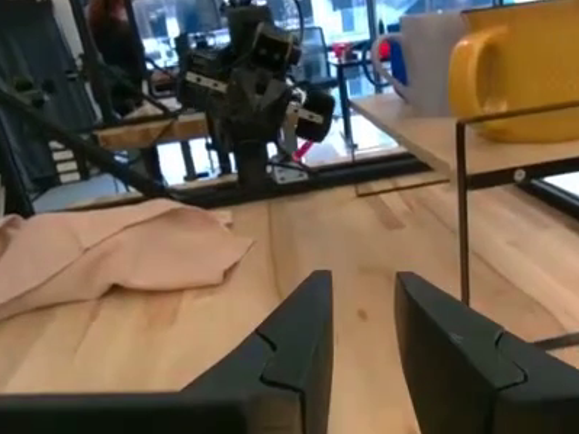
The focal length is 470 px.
- How far ahead of the fingertips is the yellow mug, measured along the gripper's pointing direction?
[a] 3 inches
[b] 5 inches
[c] 10 inches
- c
- So is the yellow mug left of the fingers, or right of them?
[a] left
[b] right
- b
- Wrist camera view: which way, up or down, to aim the gripper at the yellow mug?
[a] down
[b] up
- b
